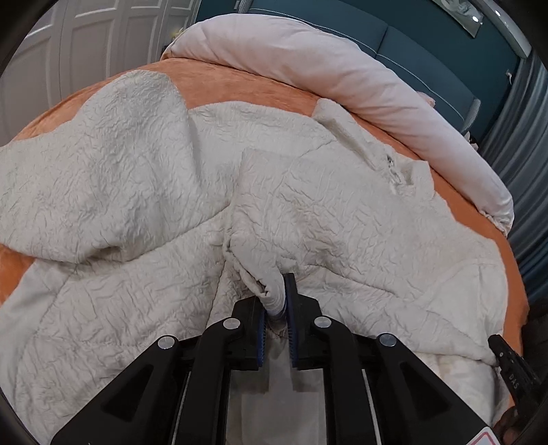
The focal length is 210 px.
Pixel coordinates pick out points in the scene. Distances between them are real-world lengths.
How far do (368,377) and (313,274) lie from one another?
68 millimetres

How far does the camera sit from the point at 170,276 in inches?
3.77

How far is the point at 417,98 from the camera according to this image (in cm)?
43.6

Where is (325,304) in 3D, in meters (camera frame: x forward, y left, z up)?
(0.111, -0.028, -0.041)

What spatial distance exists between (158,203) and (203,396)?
10.6 cm

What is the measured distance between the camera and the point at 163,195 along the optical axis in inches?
4.64

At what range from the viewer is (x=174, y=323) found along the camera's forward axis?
0.269ft

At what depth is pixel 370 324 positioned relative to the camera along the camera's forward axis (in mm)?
105

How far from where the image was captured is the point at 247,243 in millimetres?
110

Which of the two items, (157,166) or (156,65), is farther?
(156,65)

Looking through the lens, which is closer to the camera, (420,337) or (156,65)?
(420,337)

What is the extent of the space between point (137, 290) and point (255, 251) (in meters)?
0.064

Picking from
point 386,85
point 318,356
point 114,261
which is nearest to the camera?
point 318,356

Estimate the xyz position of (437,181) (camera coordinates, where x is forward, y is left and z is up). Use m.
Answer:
(0.443, -0.443, 0.133)

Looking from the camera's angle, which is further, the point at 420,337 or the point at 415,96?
the point at 415,96

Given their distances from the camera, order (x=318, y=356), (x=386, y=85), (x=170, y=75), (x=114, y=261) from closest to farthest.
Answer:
1. (x=318, y=356)
2. (x=114, y=261)
3. (x=170, y=75)
4. (x=386, y=85)

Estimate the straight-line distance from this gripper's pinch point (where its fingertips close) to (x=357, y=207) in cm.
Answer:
7.7

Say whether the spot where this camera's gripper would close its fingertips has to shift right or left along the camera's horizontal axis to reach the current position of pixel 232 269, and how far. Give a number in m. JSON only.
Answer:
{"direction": "left", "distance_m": 0.022}

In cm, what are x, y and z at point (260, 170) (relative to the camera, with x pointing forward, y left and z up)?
(13.6, 1.0, 4.0)

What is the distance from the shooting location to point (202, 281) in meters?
0.101

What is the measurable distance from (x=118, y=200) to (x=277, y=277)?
0.100m

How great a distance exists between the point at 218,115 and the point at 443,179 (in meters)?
0.674

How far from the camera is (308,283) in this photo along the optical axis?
119 millimetres

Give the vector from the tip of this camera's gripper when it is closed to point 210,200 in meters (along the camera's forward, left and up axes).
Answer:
(0.004, 0.042, 0.055)

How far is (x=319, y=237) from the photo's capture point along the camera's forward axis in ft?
0.401

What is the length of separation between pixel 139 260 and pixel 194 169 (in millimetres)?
74

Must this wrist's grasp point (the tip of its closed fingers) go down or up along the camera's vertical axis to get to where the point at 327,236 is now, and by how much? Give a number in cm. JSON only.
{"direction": "up", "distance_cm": 3.1}
